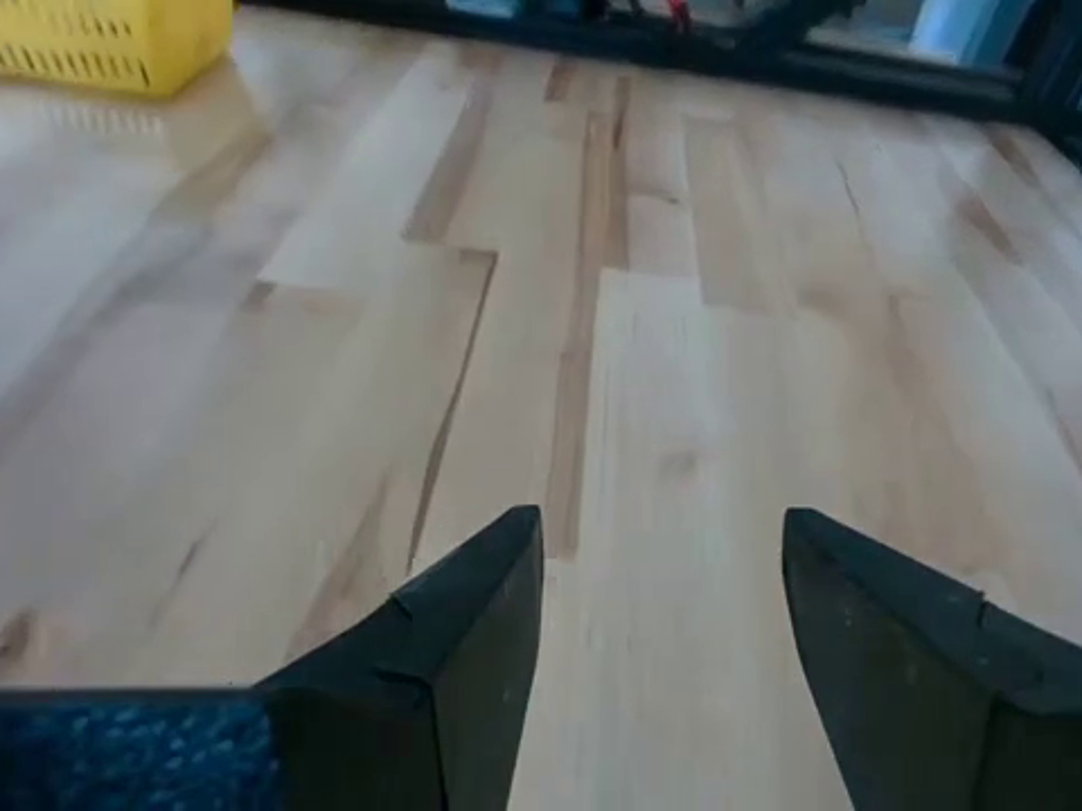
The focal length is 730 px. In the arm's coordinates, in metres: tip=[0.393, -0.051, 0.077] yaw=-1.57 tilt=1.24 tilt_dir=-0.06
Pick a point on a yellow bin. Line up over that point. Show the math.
Yellow bin: pixel (134, 46)
Spot straight below the gripper: (589, 780)
Error right in the picture ≈ -0.234 m
Error up in the picture ≈ 0.315 m
Picture right, in the arm's axes = (cos(yaw), sin(yaw)) = (cos(-1.57), sin(-1.57)) = (0.001, -1.000)
Picture up, in the arm's axes = (-sin(yaw), cos(yaw)) = (1.000, 0.001)
Move = error right × picture right + error up × picture up = -0.234 × (0.001, -1.000) + 0.315 × (1.000, 0.001) = (0.315, 0.234) m
Target = tip + move = (0.393, -0.051) + (0.315, 0.234) = (0.708, 0.183) m
Length of the move = √(0.315² + 0.234²) = 0.392 m
Lined up before moving (within 0.02 m)? 0.392 ≥ 0.02, so no
